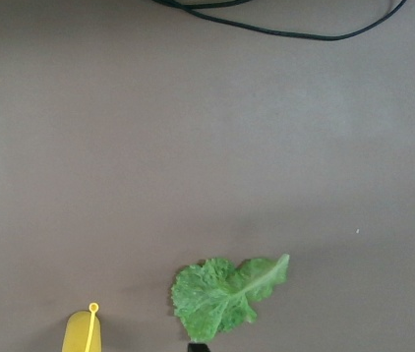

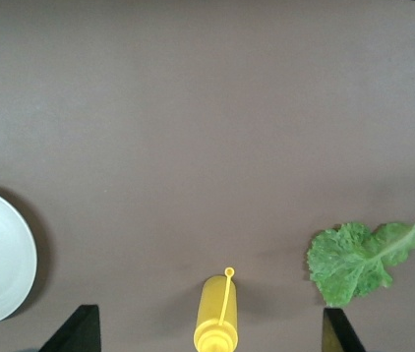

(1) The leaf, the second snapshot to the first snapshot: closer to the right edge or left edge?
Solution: Left edge.
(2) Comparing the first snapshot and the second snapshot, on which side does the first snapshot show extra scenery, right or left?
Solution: Right.
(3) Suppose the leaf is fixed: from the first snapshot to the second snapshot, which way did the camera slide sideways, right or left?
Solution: Left.
